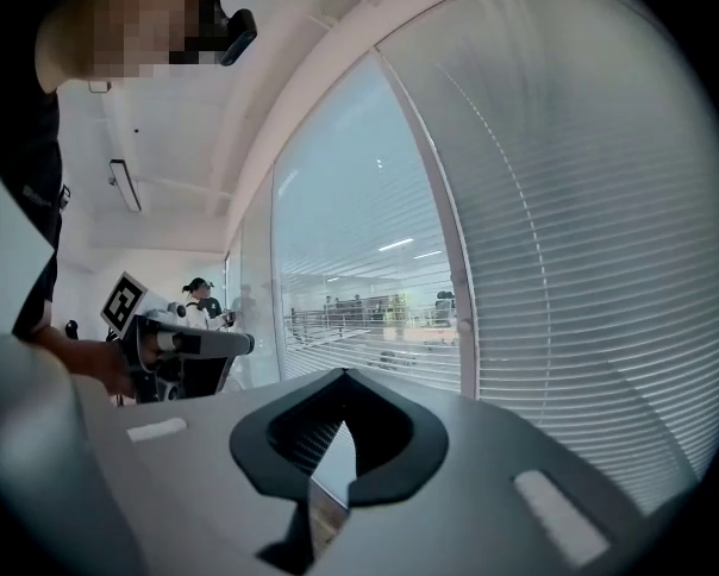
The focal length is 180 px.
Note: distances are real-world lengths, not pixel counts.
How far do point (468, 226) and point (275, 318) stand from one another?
109.6 cm

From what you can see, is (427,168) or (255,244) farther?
(255,244)

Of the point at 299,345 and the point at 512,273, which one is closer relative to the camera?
the point at 512,273

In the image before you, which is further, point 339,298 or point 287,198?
point 287,198

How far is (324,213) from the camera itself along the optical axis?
74.9 centimetres

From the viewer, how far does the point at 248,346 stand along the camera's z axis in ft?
0.62

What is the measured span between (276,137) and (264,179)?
414 mm

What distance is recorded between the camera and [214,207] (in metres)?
2.79

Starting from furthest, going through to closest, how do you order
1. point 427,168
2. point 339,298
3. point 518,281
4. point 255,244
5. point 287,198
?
point 255,244 → point 287,198 → point 339,298 → point 427,168 → point 518,281

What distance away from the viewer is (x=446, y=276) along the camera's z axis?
418 millimetres

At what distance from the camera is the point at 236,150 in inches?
73.60

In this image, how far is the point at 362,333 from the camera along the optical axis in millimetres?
606

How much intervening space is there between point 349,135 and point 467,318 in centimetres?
84.0

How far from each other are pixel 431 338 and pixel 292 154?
1.35 m

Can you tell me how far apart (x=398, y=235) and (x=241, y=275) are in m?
1.82

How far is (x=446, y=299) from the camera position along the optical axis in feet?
1.38

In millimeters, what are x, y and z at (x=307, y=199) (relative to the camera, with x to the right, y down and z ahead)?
(-263, -455, 846)

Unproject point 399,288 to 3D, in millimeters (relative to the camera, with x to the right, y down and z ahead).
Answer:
(113, 2, 508)

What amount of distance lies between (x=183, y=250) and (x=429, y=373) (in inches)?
164.54

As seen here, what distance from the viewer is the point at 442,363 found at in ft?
1.39

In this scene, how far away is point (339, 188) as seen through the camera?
68.5 cm

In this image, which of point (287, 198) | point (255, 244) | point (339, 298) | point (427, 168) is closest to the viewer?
point (427, 168)

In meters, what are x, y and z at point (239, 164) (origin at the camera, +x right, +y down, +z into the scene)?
(-1.832, -1.905, 2.123)
